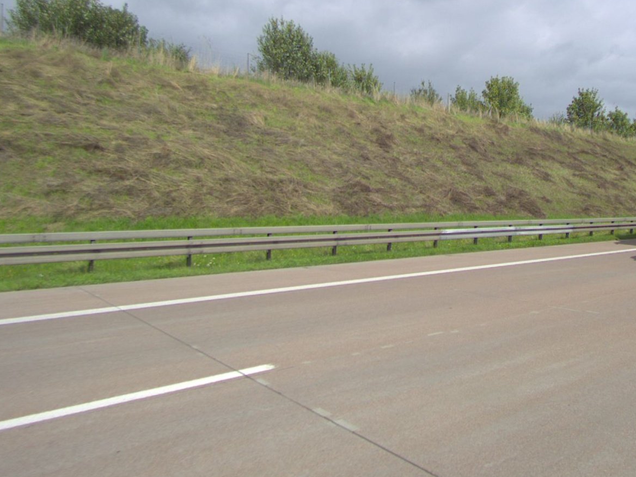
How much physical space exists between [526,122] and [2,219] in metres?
38.0

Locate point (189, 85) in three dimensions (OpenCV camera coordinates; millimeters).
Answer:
(-5676, -6620, 24869)

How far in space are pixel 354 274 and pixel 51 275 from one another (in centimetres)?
574

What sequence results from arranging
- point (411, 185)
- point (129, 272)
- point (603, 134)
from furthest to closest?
point (603, 134), point (411, 185), point (129, 272)

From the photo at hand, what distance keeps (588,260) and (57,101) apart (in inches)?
711

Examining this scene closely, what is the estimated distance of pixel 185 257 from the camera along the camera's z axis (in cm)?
1281

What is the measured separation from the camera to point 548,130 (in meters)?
42.2

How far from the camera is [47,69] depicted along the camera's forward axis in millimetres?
21685

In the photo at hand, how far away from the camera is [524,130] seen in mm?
39727

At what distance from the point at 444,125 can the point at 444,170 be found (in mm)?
7049

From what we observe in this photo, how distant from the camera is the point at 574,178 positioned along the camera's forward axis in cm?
3469

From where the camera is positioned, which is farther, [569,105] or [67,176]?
[569,105]

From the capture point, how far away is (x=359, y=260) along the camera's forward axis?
1430 cm

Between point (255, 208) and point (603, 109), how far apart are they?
168 ft

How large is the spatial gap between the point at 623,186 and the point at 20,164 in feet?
121

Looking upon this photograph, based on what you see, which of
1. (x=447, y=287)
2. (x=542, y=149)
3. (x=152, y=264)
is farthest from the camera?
(x=542, y=149)

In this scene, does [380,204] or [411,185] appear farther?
[411,185]

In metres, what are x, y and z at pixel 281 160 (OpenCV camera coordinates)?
(-1.42, -3.03, 21.99)

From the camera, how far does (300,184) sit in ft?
67.6

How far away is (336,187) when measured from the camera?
21.9 meters

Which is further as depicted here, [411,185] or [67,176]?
[411,185]

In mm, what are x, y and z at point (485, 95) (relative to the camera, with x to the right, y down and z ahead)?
(16036, -13174, 49574)

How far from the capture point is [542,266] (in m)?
12.4
